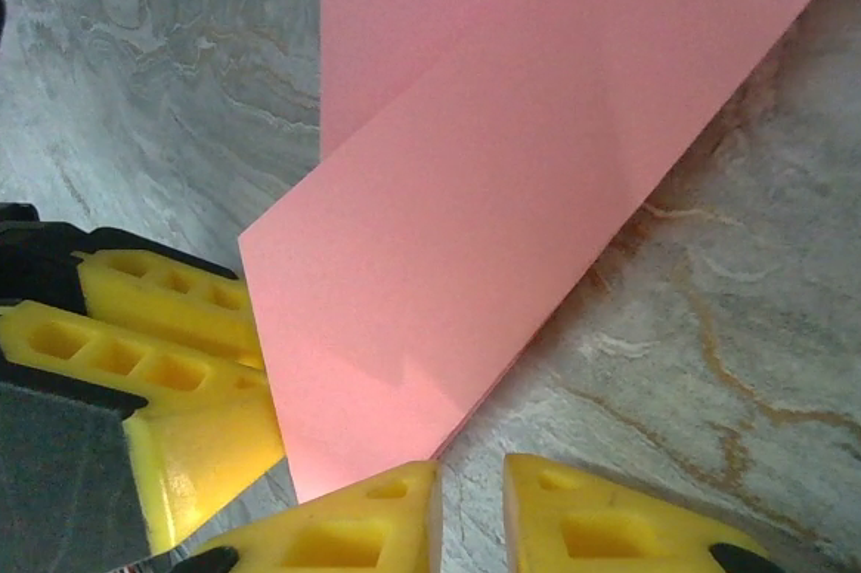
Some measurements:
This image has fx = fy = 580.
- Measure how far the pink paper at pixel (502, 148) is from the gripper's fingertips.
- Approx. 0.054 m
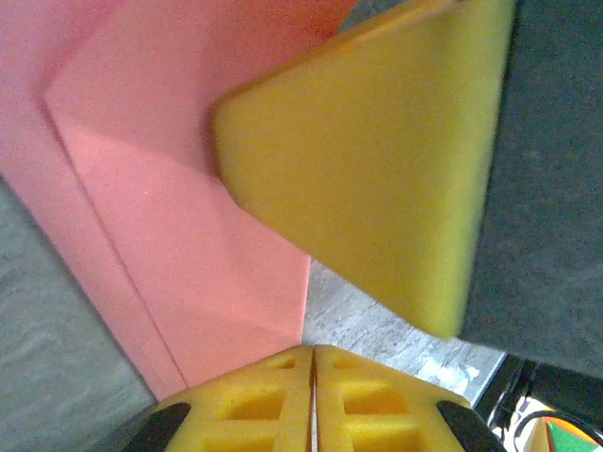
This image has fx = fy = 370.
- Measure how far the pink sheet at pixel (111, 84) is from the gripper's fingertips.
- Approx. 0.075 m
